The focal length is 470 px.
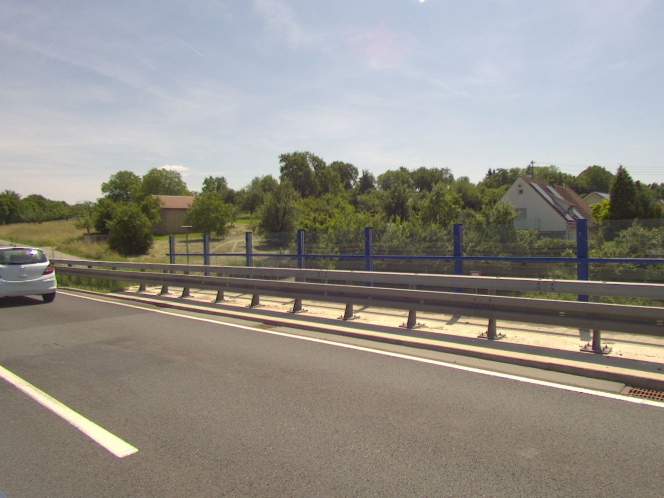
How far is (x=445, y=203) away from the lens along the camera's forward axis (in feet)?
115

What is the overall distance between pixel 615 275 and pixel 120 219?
152 feet

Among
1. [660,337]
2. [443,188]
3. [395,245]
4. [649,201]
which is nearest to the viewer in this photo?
[660,337]

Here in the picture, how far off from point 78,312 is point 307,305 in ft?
20.4

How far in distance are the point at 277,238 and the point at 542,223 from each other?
2933cm

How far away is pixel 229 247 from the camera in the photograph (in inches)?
2506

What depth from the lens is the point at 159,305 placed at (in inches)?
478

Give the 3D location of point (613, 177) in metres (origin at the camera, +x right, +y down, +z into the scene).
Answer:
(30.46, -7.49, 49.96)

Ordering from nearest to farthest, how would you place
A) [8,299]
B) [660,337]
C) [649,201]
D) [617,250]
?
[660,337] → [8,299] → [617,250] → [649,201]

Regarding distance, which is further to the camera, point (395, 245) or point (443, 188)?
point (443, 188)

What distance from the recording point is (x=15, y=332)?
9.09 m

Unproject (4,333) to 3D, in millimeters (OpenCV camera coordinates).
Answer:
(-6246, 1564, 9047)

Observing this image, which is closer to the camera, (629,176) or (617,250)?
(617,250)

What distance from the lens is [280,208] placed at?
185 ft

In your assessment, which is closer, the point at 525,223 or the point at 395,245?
the point at 395,245

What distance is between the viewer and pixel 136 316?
36.0 feet

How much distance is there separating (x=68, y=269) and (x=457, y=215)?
29201mm

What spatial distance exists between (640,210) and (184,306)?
1929 inches

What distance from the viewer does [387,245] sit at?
104 feet

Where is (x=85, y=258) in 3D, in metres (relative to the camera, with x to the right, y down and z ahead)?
(-25.80, 0.89, 49.37)

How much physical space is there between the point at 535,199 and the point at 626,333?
146 feet

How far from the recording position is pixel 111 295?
14.5 m

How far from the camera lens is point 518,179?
1840 inches
